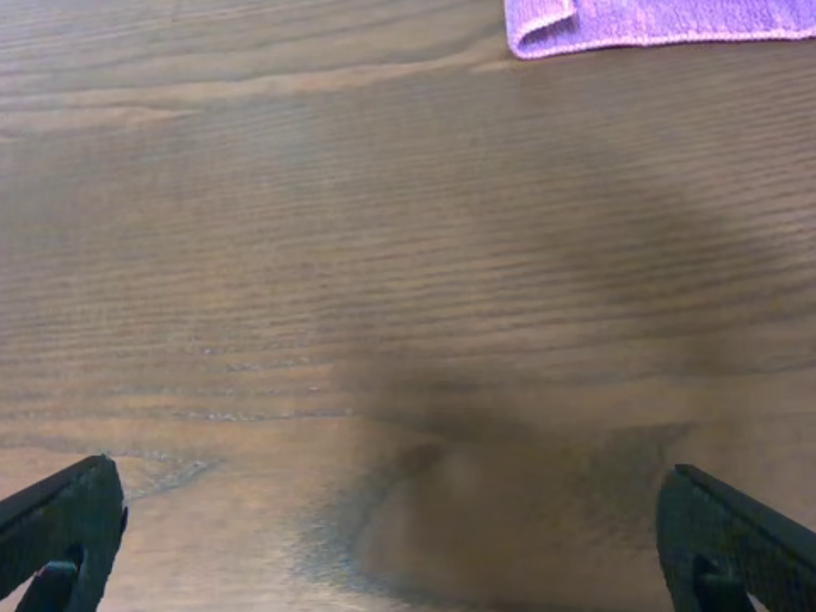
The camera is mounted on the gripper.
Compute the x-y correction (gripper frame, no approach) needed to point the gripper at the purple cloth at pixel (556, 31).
right by 8.2 cm, up by 8.1 cm
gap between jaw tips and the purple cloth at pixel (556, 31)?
about 25.2 cm
